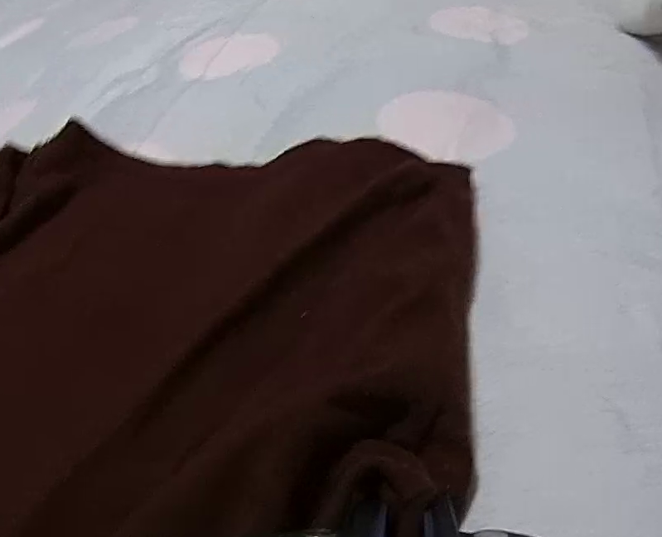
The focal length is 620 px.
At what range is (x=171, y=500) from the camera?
6.00 inches

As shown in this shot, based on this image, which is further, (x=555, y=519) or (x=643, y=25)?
(x=643, y=25)

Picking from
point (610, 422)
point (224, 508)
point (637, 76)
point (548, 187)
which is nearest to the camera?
point (224, 508)

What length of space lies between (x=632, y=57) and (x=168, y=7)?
432mm

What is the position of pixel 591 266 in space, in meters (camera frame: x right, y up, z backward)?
(0.108, 0.003, -0.242)

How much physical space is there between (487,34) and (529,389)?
31.0 centimetres

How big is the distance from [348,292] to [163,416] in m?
0.081

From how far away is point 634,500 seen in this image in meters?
0.163

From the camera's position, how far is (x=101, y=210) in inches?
11.79

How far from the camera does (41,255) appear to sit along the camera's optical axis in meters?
0.280

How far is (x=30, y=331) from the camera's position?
0.244 metres

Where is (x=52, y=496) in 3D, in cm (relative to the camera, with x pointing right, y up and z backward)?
(-9.6, -7.2, -18.2)

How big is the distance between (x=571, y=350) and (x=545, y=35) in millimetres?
293

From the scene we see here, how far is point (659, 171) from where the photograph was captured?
0.930 ft

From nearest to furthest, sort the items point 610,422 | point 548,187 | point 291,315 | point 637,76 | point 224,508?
point 224,508, point 610,422, point 291,315, point 548,187, point 637,76

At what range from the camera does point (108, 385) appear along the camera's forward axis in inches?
8.58

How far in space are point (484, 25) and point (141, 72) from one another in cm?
26.3

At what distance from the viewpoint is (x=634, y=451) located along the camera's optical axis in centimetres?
17.6

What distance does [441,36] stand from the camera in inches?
16.62

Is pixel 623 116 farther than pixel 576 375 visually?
Yes

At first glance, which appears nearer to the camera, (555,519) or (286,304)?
(555,519)

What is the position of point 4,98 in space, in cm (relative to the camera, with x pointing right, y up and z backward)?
(-29.8, 16.3, -49.1)

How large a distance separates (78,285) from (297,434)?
0.501 ft
